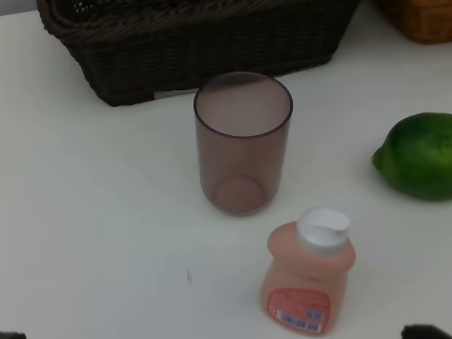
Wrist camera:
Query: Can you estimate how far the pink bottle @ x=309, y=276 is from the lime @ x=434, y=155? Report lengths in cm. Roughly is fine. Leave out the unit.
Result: 16
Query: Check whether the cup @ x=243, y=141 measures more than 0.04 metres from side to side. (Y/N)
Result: Y.
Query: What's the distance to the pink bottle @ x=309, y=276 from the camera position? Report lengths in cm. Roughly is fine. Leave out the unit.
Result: 33
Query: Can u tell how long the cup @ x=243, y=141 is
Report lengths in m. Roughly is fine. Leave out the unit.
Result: 0.11
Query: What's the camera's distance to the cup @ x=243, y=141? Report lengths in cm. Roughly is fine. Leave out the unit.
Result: 37
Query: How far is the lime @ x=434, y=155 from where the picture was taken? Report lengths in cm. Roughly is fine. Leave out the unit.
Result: 42
